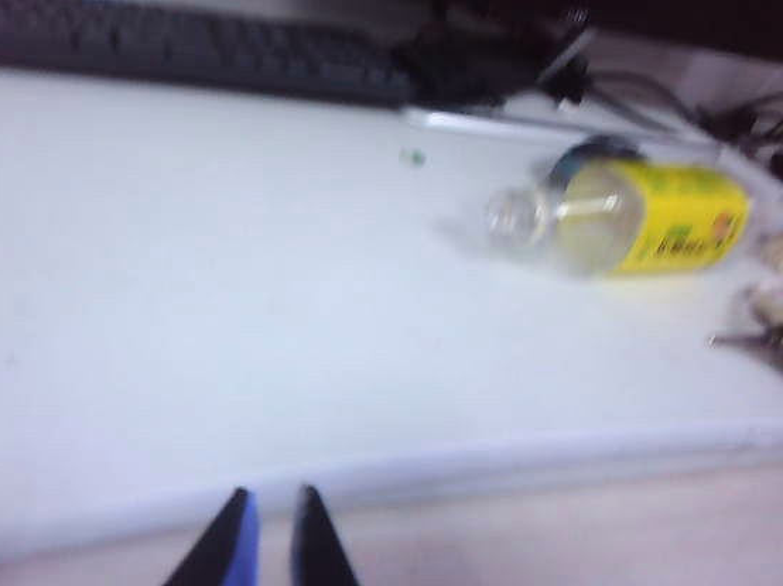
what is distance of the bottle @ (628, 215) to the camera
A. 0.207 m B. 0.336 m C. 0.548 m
B.

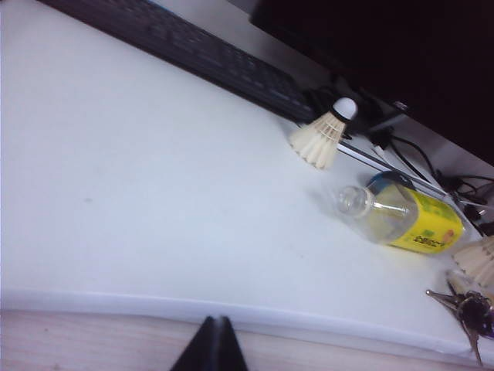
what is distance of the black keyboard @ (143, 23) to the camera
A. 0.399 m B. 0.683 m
A.

